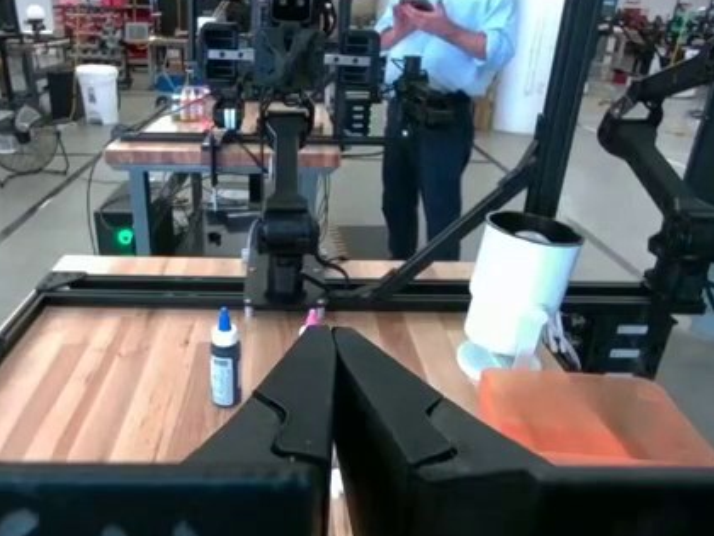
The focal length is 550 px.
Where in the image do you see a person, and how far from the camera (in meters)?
(446, 51), 1.840 meters

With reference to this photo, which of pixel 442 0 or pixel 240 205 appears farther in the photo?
pixel 240 205

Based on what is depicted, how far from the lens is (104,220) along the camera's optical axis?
2011mm

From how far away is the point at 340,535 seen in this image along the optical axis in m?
0.478

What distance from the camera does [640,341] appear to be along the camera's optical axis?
0.886 m

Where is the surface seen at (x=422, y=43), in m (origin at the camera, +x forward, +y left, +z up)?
(1.862, -0.213, 0.749)

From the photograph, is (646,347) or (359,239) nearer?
(646,347)

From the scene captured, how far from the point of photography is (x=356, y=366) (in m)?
0.088

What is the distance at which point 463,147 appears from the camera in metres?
1.988

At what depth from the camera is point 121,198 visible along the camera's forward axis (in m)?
2.174

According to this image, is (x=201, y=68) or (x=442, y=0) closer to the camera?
(x=201, y=68)

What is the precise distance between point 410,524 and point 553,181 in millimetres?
760

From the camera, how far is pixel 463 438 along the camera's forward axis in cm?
6.7

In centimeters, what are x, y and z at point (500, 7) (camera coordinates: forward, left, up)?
(179.2, -44.8, 82.4)

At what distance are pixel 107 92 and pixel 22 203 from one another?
1.746 m

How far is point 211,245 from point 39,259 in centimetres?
103.1

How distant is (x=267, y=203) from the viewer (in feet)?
2.593

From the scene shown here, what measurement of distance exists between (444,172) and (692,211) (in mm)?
1245
